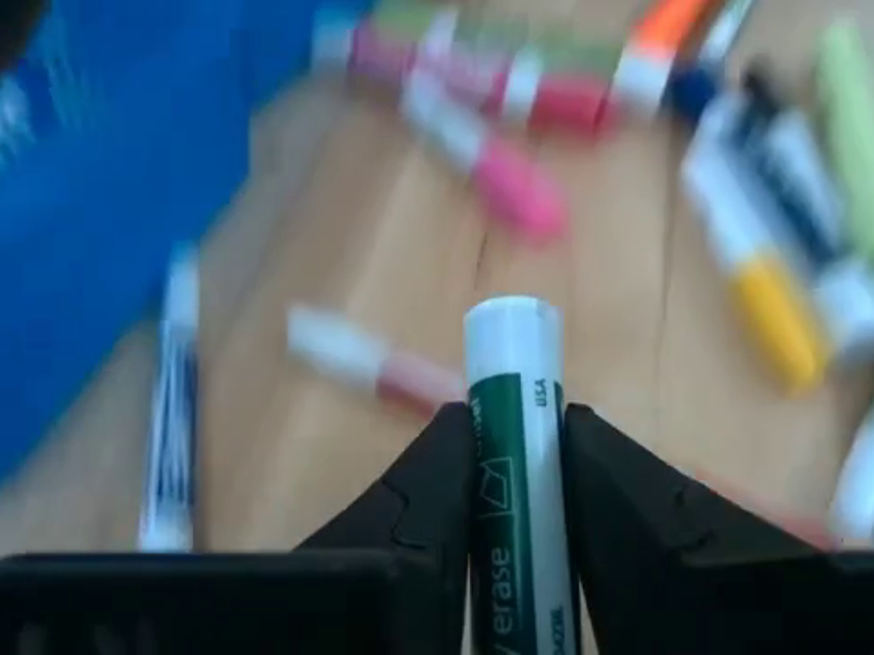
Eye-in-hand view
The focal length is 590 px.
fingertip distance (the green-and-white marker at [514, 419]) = 0.017 m
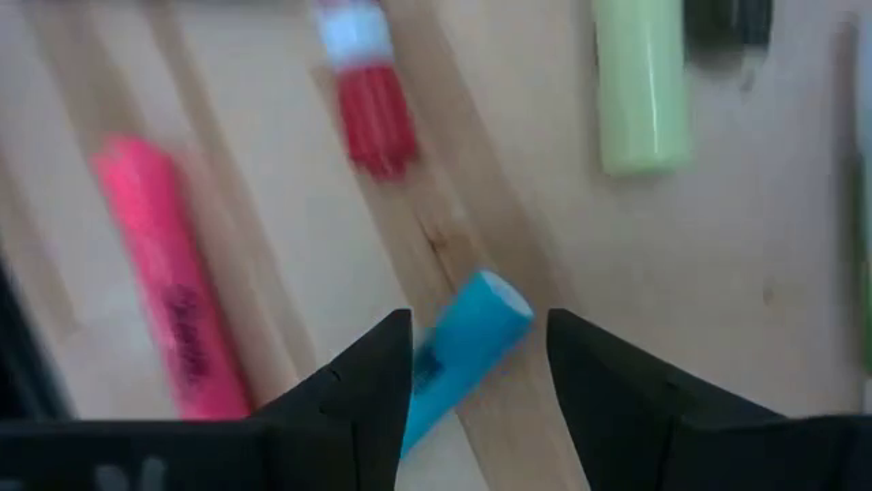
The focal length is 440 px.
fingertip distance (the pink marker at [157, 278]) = 0.094 m
